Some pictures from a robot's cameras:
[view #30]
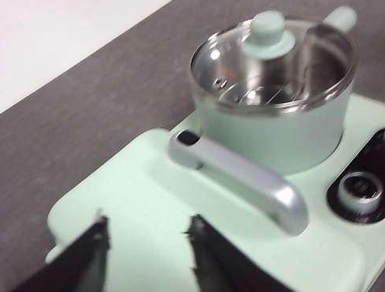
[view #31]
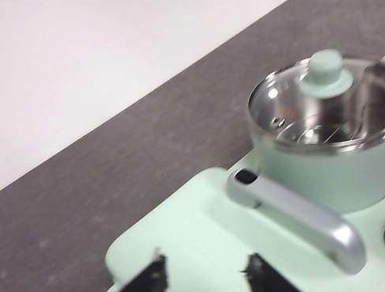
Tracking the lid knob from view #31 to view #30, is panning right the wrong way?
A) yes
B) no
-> A) yes
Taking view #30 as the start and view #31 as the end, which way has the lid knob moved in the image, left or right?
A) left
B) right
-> B) right
